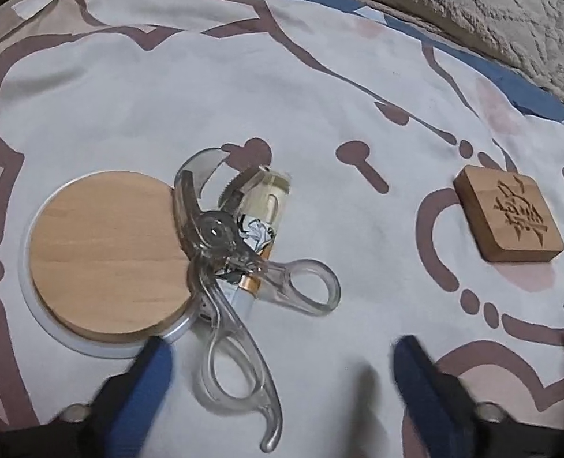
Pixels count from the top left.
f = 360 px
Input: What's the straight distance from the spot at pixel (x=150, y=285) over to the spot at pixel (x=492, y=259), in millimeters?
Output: Approximately 175 millimeters
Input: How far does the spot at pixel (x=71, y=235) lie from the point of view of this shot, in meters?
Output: Approximately 0.111 meters
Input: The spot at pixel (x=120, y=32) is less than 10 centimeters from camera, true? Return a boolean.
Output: False
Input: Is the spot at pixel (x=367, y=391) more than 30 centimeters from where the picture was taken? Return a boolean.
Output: False
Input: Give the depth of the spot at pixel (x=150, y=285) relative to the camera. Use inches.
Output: Approximately 4.4 inches
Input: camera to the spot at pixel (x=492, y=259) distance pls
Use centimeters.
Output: Approximately 17.5 centimeters
